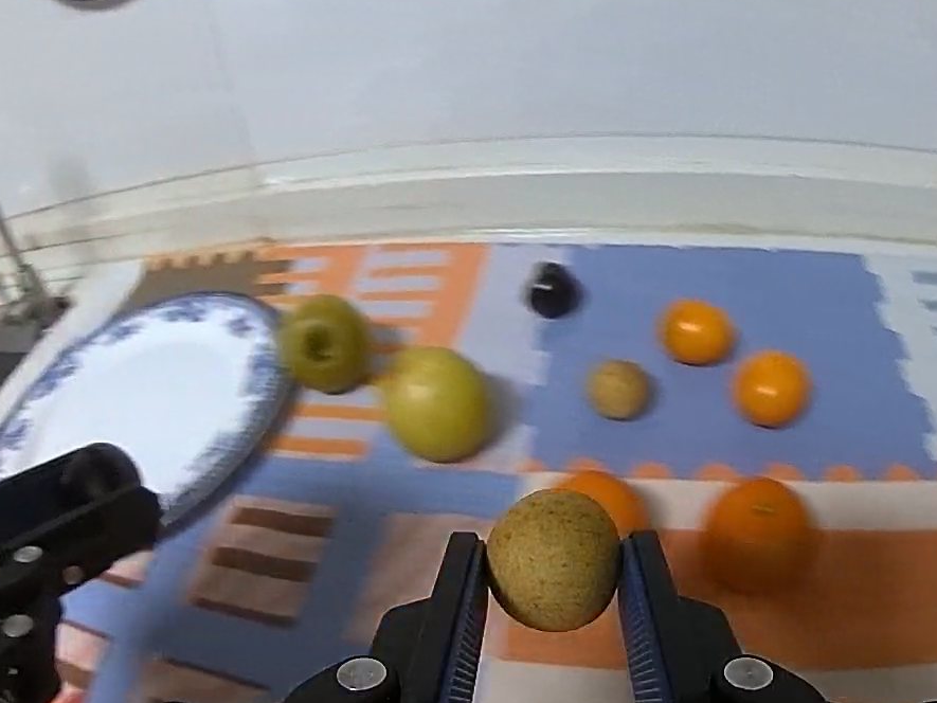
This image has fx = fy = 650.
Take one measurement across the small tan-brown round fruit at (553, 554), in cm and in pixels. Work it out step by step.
Physical size ≈ 2.7 cm
Edge pixels: (553, 488), (553, 632)
Size in the image = 632 − 488 = 144 px
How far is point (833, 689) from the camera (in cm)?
18.7
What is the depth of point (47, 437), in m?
0.313
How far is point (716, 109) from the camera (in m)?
0.378
